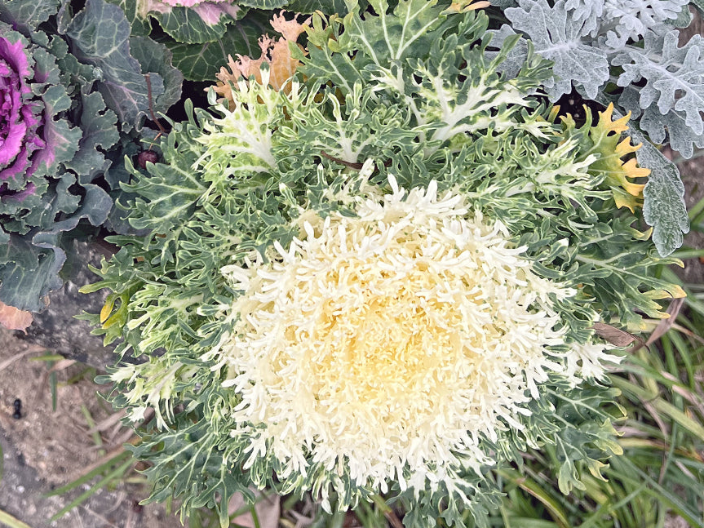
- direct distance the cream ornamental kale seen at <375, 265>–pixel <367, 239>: 1.1 cm.
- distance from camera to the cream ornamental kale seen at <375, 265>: 43.0 cm.
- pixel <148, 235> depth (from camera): 48.1 cm.
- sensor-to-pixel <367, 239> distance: 42.6 cm.
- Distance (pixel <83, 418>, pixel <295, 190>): 34.8 cm.
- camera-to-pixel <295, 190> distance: 47.7 cm.
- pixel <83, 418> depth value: 75.0 cm.
